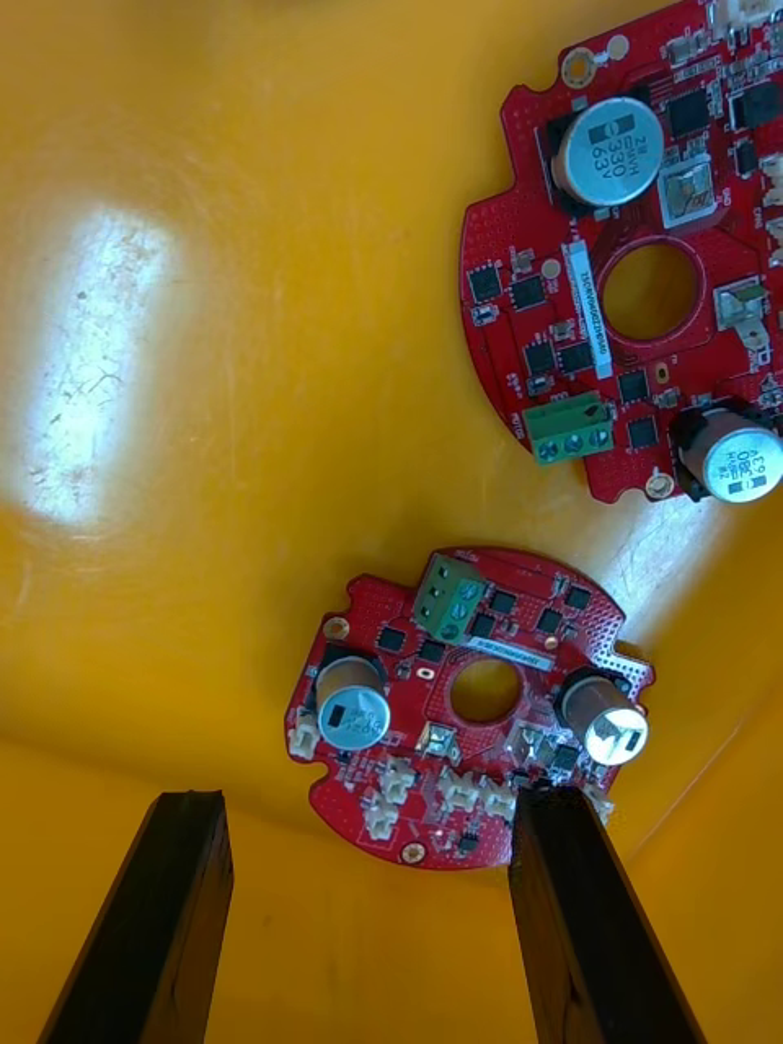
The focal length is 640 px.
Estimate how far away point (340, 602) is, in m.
0.158
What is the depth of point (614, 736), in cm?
15.0
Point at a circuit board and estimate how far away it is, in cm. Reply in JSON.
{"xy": [431, 785], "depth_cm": 16.6}
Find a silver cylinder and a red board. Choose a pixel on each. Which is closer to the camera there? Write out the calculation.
Silver cylinder: at (351, 705), depth ≈ 14.0 cm
Red board: at (415, 690), depth ≈ 16.0 cm
Comparison: 14.0 < 16.0
Closer: silver cylinder
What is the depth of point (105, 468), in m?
0.141
